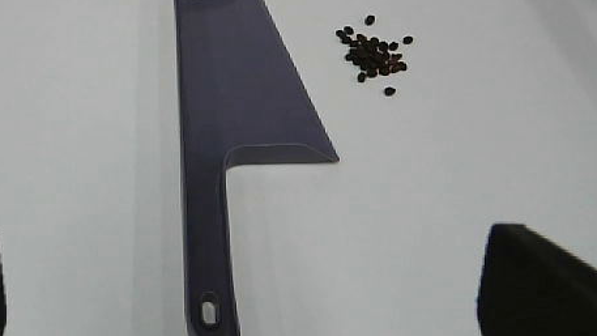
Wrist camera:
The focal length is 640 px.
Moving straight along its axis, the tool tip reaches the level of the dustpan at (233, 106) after thirty-five centimetres.
